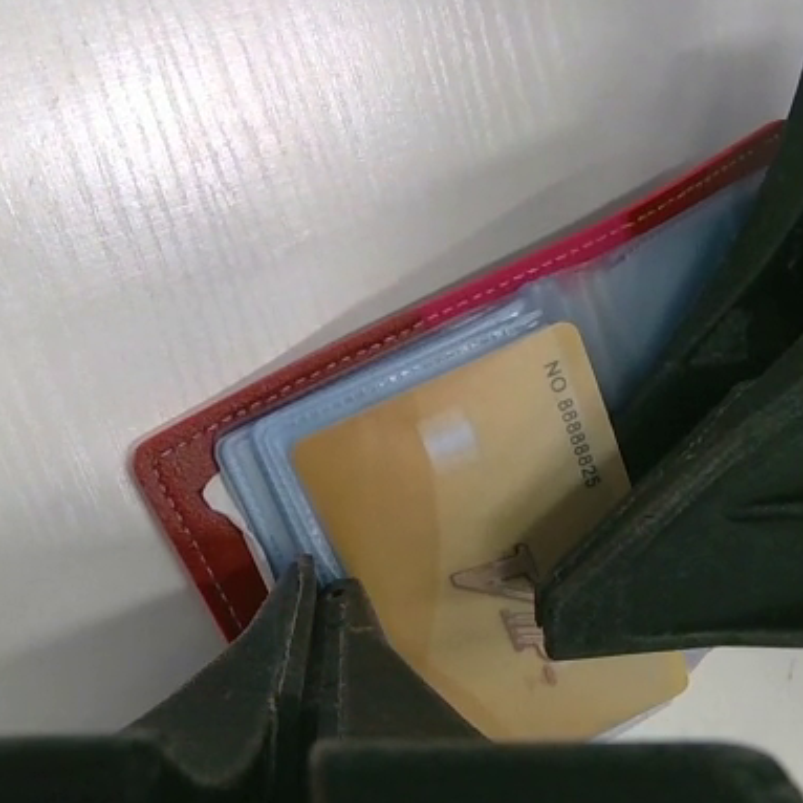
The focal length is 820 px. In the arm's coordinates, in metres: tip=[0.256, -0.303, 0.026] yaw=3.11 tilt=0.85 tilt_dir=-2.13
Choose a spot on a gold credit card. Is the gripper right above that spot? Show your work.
Gold credit card: at (453, 489)
Spot straight below the gripper: (305, 582)
Offset right in the image ~ 0.020 m
Offset up in the image ~ 0.019 m
Image right, in the arm's axes = (cos(yaw), sin(yaw)) = (cos(3.11), sin(3.11)) = (-1.000, 0.032)
Image up, in the arm's axes = (-sin(yaw), cos(yaw)) = (-0.032, -1.000)
Move = offset right * image right + offset up * image up = 0.020 * (-1.000, 0.032) + 0.019 * (-0.032, -1.000) = (-0.021, -0.018) m
Target = tip + move = (0.256, -0.303) + (-0.021, -0.018) = (0.235, -0.321) m
Length of the move = sqrt((-0.021)**2 + (-0.018)**2) = 0.028 m
Lined up (within 0.02 m)? 0.028 >= 0.02, so no
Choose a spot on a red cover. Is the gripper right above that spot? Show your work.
Red cover: at (175, 462)
Spot straight below the gripper: (305, 582)
Offset right in the image ~ -0.026 m
Offset up in the image ~ 0.025 m
Image right, in the arm's axes = (cos(yaw), sin(yaw)) = (cos(3.11), sin(3.11)) = (-1.000, 0.032)
Image up, in the arm's axes = (-sin(yaw), cos(yaw)) = (-0.032, -1.000)
Move = offset right * image right + offset up * image up = -0.026 * (-1.000, 0.032) + 0.025 * (-0.032, -1.000) = (0.025, -0.026) m
Target = tip + move = (0.256, -0.303) + (0.025, -0.026) = (0.281, -0.329) m
Length of the move = sqrt(0.025**2 + (-0.026)**2) = 0.036 m
Lined up (within 0.02 m)? 0.036 >= 0.02, so no
